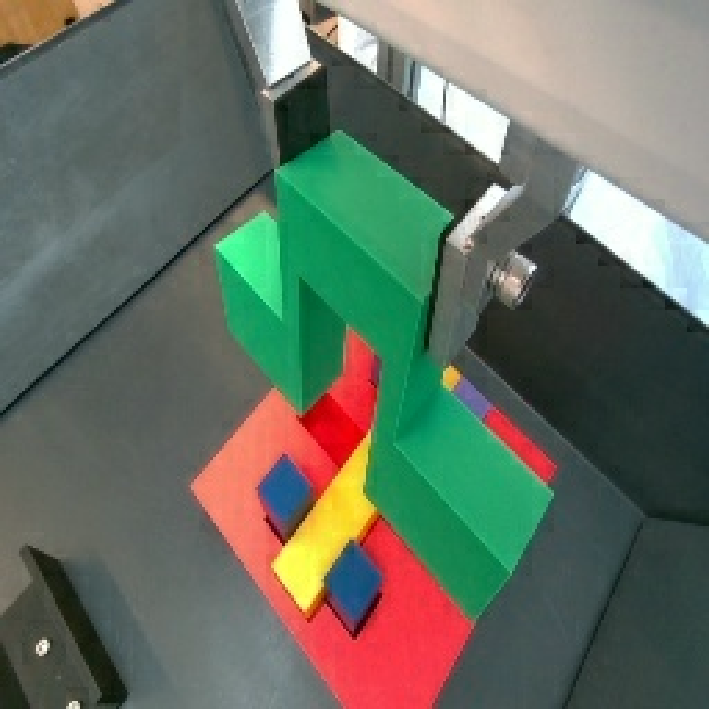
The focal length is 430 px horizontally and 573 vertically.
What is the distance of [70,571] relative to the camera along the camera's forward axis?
39.8cm

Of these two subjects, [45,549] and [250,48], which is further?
[45,549]

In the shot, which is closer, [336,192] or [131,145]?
[336,192]

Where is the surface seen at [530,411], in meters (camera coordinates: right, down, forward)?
(0.197, 0.046, 0.462)

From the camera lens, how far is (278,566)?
32.4 cm

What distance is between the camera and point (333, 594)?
0.956ft

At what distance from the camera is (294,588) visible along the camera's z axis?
31.8 centimetres

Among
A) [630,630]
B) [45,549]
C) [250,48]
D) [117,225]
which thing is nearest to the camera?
[250,48]

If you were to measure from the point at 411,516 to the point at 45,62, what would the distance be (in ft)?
1.761

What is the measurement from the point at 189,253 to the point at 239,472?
0.261m

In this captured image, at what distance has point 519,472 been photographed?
160 millimetres

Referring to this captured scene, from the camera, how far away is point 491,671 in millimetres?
368

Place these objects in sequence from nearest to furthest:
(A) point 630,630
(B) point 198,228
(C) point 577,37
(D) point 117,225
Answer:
(C) point 577,37 → (A) point 630,630 → (D) point 117,225 → (B) point 198,228

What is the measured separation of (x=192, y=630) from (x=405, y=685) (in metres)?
0.191

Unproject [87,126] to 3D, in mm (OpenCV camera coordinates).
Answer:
(-294, -194, 484)

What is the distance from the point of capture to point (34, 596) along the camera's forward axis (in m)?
0.382

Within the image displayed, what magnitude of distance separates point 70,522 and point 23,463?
0.249 ft

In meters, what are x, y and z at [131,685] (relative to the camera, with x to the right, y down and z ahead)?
(-0.183, 0.211, 0.363)

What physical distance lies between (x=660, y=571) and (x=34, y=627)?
1.792ft

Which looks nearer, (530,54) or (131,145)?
(530,54)

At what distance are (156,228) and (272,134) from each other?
0.439 metres

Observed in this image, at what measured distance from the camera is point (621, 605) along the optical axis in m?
0.375

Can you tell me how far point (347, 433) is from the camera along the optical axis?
42.8 centimetres
